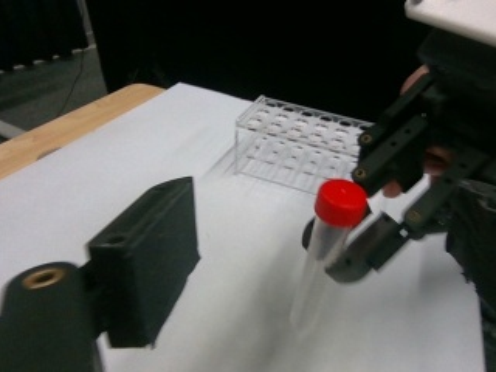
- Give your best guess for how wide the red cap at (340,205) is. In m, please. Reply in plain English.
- Width-wise, the red cap at (340,205) comes in at 0.022 metres.
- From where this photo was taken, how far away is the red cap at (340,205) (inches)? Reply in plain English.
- The range from the camera to the red cap at (340,205) is 5.4 inches.
